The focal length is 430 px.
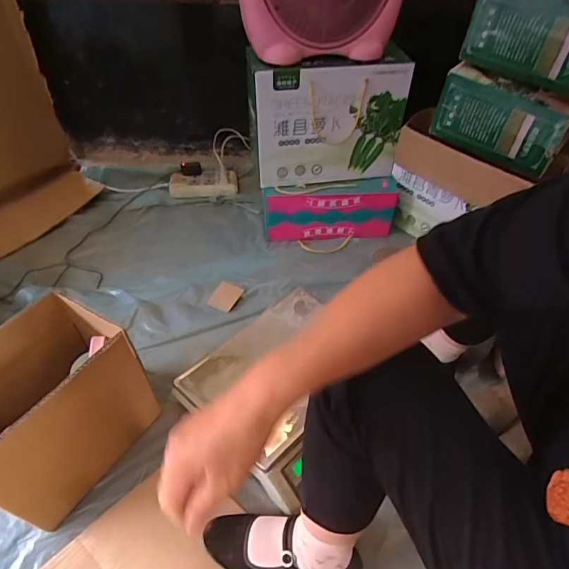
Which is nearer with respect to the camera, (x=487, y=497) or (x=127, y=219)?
(x=487, y=497)

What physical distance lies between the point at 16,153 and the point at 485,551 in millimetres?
1451

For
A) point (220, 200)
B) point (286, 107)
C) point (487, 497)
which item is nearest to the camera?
point (487, 497)

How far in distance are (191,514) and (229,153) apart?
120.1 cm

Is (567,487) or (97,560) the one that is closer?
(567,487)

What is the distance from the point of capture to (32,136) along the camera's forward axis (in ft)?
4.206

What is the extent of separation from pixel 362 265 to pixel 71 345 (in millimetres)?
718

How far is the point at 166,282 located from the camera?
1.044m

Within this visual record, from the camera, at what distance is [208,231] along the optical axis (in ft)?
4.005

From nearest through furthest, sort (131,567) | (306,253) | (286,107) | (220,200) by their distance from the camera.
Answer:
(131,567)
(286,107)
(306,253)
(220,200)

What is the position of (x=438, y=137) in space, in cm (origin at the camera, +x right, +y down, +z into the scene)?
(35.7, -33.0, 100.7)

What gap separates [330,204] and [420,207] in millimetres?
248

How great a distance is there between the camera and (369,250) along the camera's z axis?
1.167 metres

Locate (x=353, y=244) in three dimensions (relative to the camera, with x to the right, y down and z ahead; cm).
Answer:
(19.1, -10.2, 116.7)

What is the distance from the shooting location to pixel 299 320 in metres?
0.864

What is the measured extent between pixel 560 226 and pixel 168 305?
87.6 centimetres

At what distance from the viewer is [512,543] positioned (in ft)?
1.019

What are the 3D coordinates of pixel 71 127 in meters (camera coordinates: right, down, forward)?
(-0.604, -0.437, 1.307)

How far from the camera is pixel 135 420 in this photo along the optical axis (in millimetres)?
741

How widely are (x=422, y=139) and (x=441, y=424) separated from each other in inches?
33.42

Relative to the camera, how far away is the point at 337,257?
1138mm

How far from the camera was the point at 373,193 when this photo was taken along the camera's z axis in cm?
112.7
